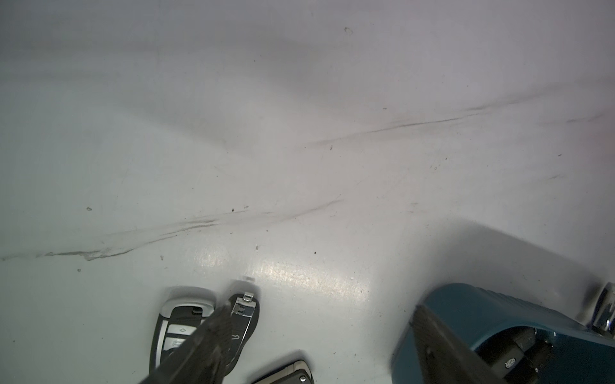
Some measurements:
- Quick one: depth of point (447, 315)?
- Maybe 19.6cm.
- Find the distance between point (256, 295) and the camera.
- Point (256, 295) sits about 19.3cm away.
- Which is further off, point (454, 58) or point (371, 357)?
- Looks like point (371, 357).
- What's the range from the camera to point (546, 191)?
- It's about 22.6cm away.
